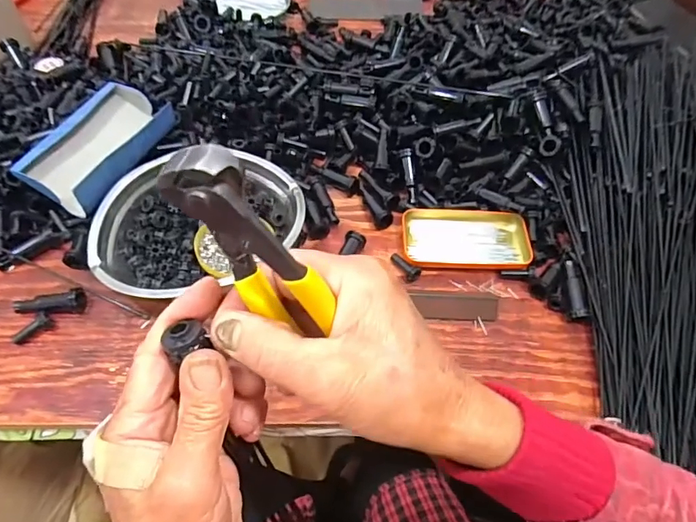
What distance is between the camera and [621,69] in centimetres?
67.0

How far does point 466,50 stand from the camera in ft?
2.322

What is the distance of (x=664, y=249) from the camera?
20.66 inches

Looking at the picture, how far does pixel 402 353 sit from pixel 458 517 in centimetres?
49.7

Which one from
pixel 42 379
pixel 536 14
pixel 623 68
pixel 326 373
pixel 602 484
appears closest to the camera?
pixel 326 373

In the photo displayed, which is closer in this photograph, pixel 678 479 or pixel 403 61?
pixel 678 479

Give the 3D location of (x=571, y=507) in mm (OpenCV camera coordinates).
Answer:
(104, 115, 223)

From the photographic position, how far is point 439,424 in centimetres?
20.2

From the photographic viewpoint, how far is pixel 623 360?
47.1 centimetres

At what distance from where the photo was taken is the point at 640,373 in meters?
0.463

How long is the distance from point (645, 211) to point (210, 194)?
0.546 metres

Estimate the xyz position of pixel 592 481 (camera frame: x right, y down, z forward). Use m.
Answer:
(0.112, 0.102, 0.220)

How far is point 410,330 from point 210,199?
9.8cm

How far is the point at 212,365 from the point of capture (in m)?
0.205

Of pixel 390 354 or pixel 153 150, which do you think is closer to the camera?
pixel 390 354

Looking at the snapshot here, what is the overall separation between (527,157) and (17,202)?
0.614 meters

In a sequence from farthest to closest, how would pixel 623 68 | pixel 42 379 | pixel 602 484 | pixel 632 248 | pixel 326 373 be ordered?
1. pixel 623 68
2. pixel 632 248
3. pixel 42 379
4. pixel 602 484
5. pixel 326 373

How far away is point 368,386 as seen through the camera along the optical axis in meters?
0.194

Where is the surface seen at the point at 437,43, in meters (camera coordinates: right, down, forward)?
(0.137, -0.332, 0.748)

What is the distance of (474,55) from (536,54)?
8.7 cm

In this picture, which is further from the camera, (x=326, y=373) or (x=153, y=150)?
(x=153, y=150)

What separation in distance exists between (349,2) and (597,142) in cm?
54.7

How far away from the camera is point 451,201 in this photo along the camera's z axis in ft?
1.956
